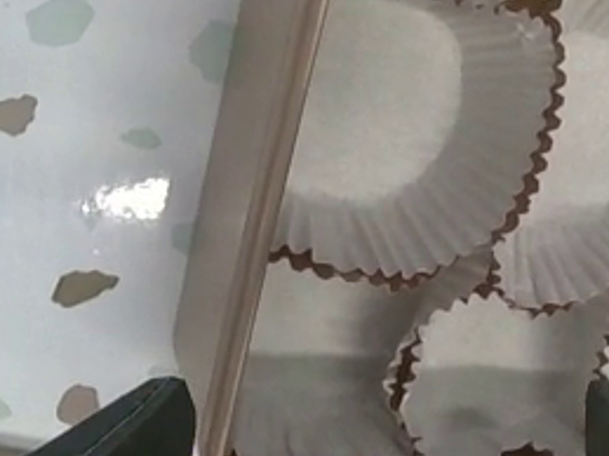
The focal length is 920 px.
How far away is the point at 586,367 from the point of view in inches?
9.77

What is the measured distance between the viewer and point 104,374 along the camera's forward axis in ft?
0.793

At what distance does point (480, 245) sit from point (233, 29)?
0.080 metres

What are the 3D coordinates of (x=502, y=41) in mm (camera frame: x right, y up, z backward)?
(49, 46, -224)

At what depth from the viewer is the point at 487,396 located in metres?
0.252

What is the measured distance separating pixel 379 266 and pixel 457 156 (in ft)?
0.132

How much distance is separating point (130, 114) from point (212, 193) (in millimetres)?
27

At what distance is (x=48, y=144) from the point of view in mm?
219

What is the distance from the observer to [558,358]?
0.857 ft

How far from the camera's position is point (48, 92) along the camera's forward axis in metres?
0.216

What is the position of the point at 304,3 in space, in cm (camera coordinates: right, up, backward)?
(0.0, 4.1, -16.9)

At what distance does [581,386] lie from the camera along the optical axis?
0.250 metres

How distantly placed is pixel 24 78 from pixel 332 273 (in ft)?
0.264

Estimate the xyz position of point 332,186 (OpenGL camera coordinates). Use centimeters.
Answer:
(0.8, 1.0, -23.6)

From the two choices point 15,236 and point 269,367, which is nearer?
point 15,236

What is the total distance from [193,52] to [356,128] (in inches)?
1.74

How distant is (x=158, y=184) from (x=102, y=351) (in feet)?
0.150

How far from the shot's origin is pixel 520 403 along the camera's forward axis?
250 mm

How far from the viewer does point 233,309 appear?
0.188 metres

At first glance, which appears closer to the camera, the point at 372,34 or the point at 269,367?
the point at 372,34
